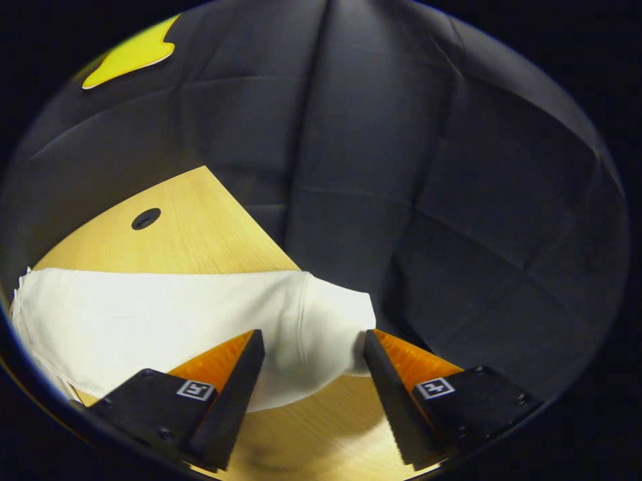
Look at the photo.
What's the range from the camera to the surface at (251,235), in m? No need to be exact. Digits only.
0.24
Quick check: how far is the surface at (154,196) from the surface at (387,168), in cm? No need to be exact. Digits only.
47
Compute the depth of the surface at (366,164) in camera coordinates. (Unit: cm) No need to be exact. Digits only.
42
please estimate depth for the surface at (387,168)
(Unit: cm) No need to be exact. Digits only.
42
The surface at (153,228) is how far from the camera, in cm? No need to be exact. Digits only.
24
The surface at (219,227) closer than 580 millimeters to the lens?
yep
